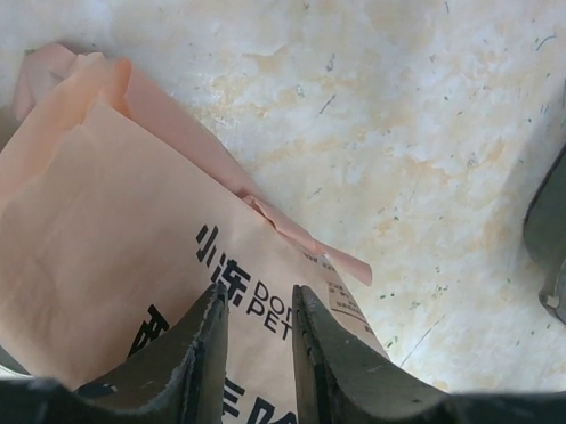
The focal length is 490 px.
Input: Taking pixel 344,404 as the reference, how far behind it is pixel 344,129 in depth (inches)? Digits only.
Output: 10.0
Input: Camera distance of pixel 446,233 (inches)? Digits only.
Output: 16.0
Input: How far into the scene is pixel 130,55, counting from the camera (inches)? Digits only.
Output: 9.7
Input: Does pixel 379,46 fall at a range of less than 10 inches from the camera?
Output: No
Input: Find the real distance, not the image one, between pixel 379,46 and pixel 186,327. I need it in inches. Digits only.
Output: 10.1
